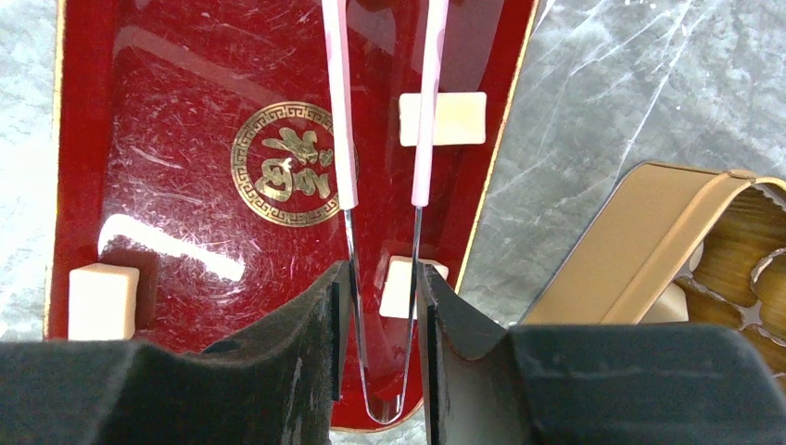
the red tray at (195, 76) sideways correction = 7.9 cm to the left.
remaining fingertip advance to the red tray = 6.9 cm.
